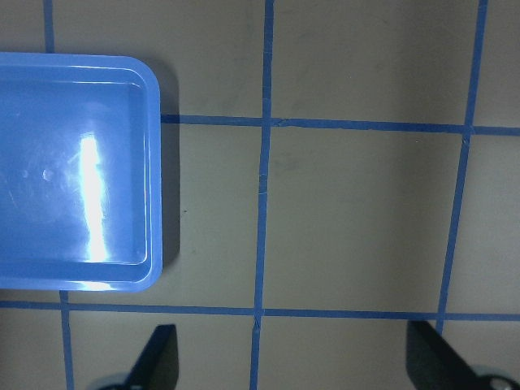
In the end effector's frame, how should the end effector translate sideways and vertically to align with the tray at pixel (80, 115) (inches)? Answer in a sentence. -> It's 8.8 inches left and 4.9 inches up.
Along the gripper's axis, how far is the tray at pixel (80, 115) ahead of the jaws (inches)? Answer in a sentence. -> It's 11.2 inches.
